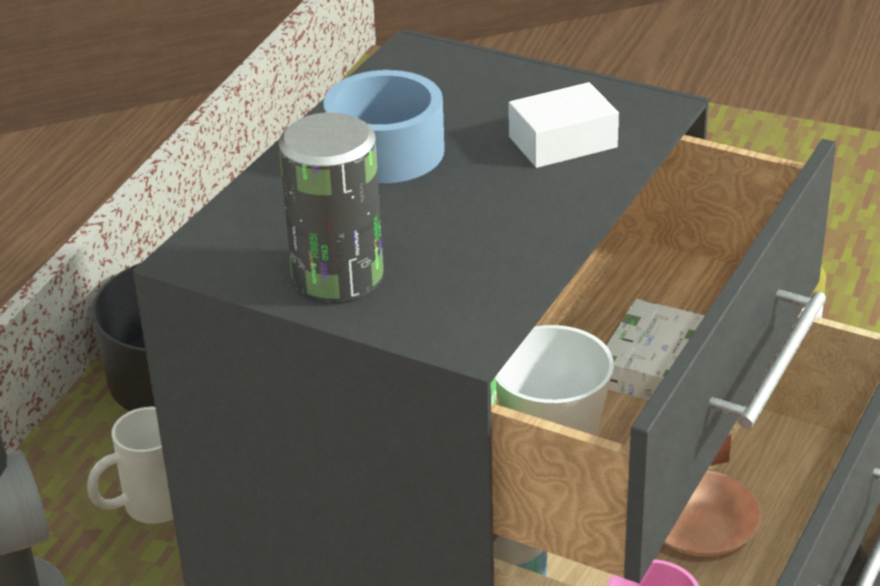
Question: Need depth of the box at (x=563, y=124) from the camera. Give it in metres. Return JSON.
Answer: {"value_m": 1.38}

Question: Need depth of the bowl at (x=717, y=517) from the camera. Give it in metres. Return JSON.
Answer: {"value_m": 1.49}

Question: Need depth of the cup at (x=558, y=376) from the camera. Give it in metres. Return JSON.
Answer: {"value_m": 1.35}

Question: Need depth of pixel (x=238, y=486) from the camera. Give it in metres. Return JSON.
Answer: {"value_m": 1.38}

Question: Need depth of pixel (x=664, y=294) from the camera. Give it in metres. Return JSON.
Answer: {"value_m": 1.50}

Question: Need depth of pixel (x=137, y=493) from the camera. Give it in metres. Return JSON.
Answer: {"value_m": 1.71}

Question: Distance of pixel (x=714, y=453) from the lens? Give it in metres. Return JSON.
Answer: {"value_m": 1.33}

